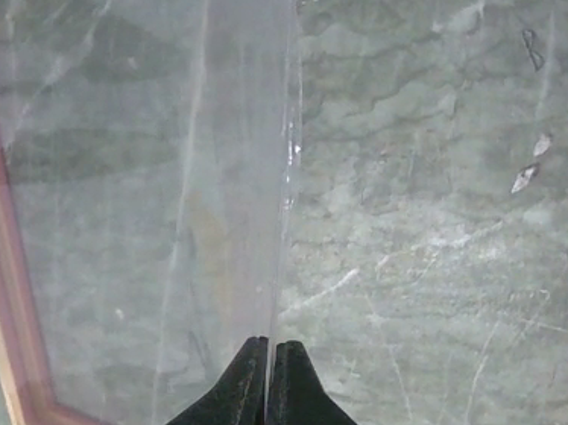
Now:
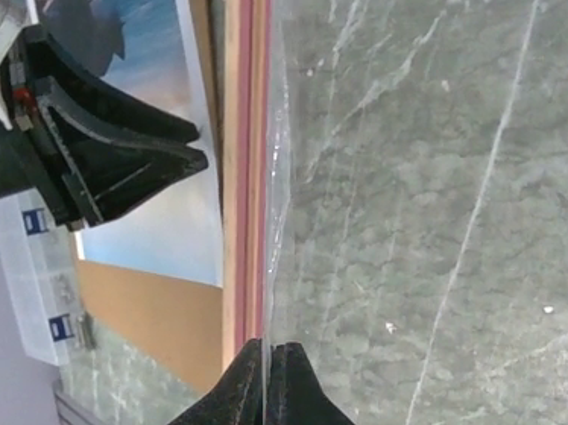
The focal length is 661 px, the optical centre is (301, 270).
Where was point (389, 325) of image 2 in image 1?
[119, 312]
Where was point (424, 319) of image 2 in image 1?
[152, 304]
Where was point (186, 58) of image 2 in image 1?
out of view
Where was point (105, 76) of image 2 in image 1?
out of view
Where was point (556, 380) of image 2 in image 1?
hidden
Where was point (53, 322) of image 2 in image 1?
out of view
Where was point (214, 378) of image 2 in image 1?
out of view
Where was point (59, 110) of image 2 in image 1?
out of view
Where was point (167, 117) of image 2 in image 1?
out of view
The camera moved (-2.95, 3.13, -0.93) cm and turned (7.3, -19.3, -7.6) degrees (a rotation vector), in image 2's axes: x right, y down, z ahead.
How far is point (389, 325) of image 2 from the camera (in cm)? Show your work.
Same point in image 1: (119, 312)
Lens distortion: small
Corrected for the turn = (119, 312) rotated by (-7.3, 19.3, 7.6) degrees = (335, 386)
Parallax in y = 386 - 325 = 61 px
Pixels from centre = 386 - 270 = 116 px
Depth = (focal length · move down - pixels from centre · move ahead) / parallax = (661 · 3.13 - 116 · (-0.93)) / 61 = (2068.93 - (-107.88)) / 61 = 2176.81 / 61 = 35.7 cm
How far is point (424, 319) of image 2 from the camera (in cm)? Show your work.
Same point in image 1: (152, 304)
Lens distortion: small
Corrected for the turn = (152, 304) rotated by (-7.3, 19.3, 7.6) degrees = (368, 383)
Parallax in y = 383 - 319 = 64 px
Pixels from centre = 383 - 270 = 113 px
Depth = (focal length · move down - pixels from centre · move ahead) / parallax = (661 · 3.13 - 113 · (-0.93)) / 64 = (2068.93 - (-105.09)) / 64 = 2174.02 / 64 = 34.0 cm
